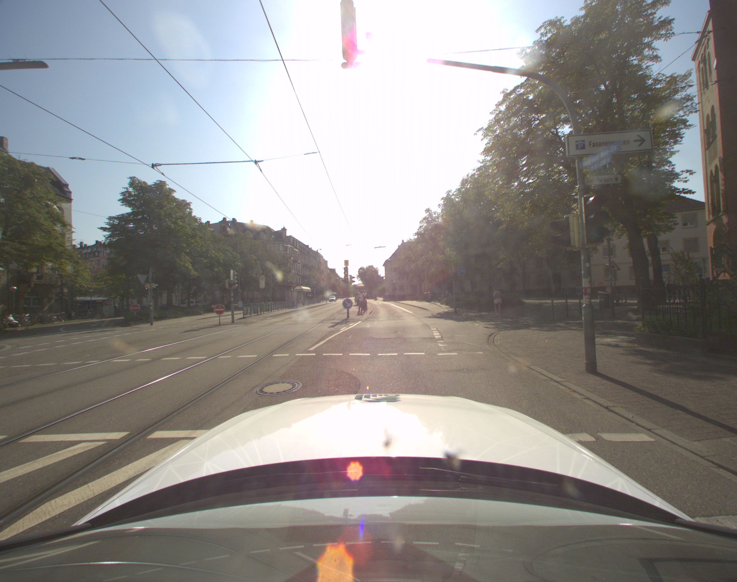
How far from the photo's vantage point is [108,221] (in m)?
24.9

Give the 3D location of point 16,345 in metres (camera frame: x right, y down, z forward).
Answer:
(-16.13, 2.51, 12.46)

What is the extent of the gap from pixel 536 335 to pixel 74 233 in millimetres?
48203

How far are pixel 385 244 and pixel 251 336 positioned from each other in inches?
1225

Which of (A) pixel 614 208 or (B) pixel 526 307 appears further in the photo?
(B) pixel 526 307

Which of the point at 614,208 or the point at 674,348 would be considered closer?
the point at 674,348

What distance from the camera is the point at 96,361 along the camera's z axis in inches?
293

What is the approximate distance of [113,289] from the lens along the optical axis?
3925 centimetres

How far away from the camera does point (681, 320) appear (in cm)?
623

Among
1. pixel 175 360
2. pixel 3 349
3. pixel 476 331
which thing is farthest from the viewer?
pixel 3 349

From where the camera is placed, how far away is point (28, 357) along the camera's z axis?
907 centimetres

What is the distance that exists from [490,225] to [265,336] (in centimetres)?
1773

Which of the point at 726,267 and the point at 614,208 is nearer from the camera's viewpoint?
the point at 726,267

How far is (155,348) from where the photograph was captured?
30.1 feet

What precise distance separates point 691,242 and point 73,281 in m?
73.9

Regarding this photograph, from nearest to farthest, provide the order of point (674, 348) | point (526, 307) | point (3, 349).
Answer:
point (674, 348), point (3, 349), point (526, 307)

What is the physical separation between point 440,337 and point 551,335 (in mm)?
3392

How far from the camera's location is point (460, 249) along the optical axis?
77.1 feet

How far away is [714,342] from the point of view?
507 centimetres

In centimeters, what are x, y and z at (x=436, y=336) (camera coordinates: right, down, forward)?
(219, 164, 965)

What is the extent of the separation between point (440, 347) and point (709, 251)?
8.65 m

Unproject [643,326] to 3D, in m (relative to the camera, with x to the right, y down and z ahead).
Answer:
(6.23, 0.84, 6.37)

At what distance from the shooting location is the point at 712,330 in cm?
549
